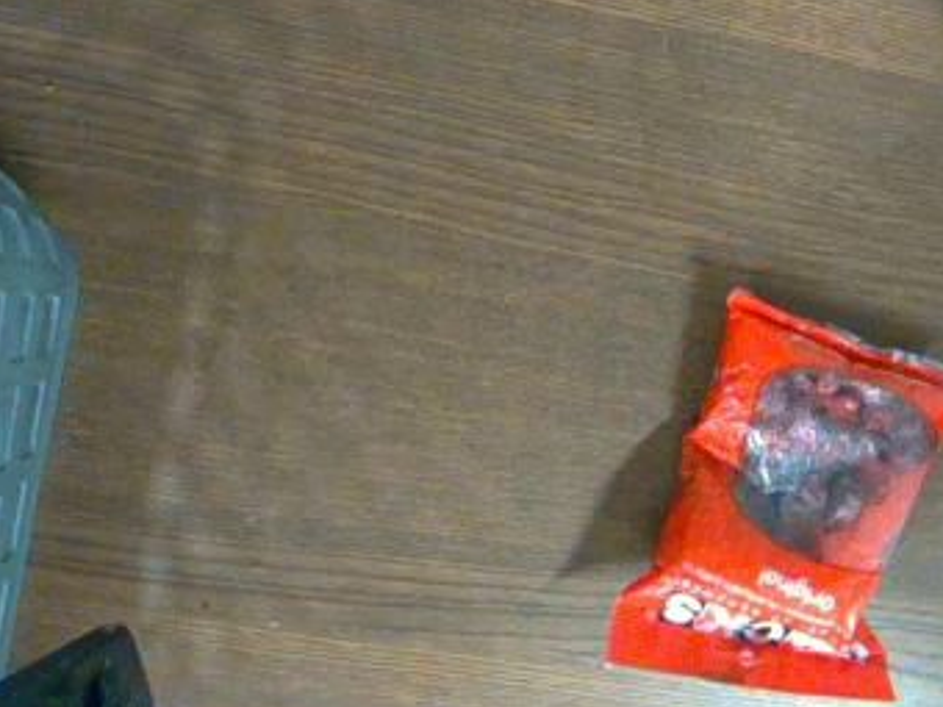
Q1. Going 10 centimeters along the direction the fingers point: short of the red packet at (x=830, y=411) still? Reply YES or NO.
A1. YES

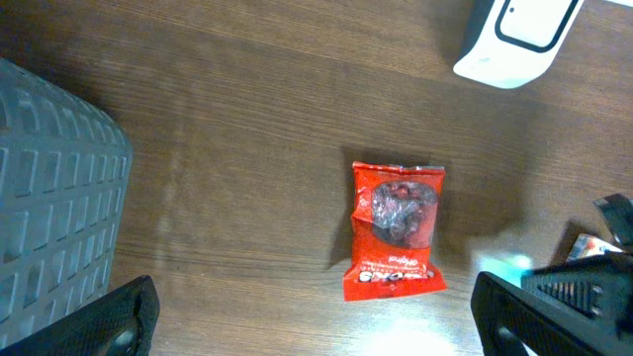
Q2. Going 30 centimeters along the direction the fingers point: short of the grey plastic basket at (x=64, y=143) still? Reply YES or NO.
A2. NO

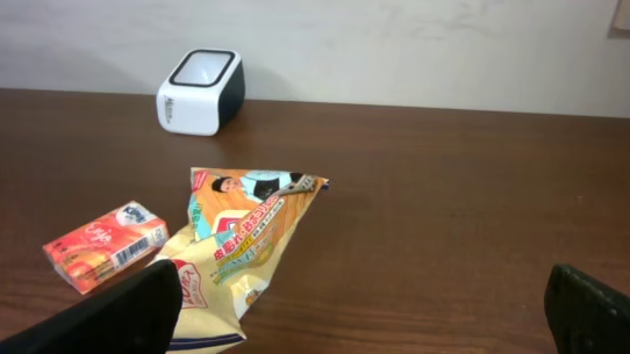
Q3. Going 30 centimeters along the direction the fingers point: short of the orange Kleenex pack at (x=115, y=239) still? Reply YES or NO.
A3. NO

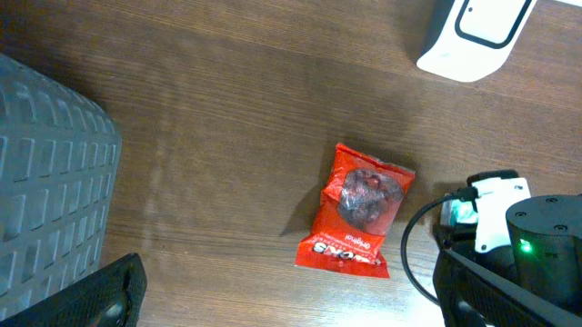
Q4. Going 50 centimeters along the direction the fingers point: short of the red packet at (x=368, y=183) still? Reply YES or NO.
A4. NO

